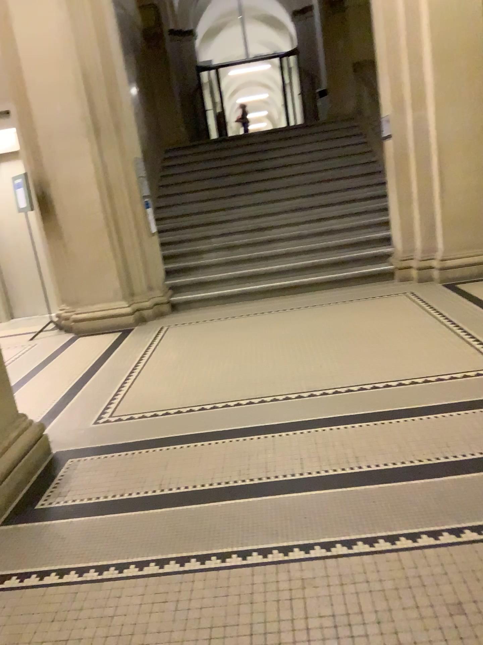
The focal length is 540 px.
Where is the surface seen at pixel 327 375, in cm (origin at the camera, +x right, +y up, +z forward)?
(60, -41, 371)

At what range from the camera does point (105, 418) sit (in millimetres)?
3535

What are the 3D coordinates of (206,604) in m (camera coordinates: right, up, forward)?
(-0.12, -0.98, 1.82)

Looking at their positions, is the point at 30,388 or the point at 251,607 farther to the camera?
the point at 30,388

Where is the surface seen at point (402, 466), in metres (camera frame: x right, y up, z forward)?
(0.75, -0.69, 2.46)

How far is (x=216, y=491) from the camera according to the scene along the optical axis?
2488mm

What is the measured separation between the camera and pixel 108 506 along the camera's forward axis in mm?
2477

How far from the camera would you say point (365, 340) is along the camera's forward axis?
4277mm

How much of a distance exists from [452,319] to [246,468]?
2.57 meters

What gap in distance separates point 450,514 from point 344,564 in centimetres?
50

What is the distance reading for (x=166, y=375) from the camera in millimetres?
4168

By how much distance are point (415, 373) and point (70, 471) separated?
2.21 meters

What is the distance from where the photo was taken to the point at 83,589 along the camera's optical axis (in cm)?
196

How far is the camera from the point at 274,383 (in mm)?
3715

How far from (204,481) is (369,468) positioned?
0.79 meters

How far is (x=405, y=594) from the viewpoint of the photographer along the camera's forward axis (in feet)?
5.69

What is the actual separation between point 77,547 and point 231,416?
50.9 inches

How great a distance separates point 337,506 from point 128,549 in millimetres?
872

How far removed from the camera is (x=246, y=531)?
7.09ft
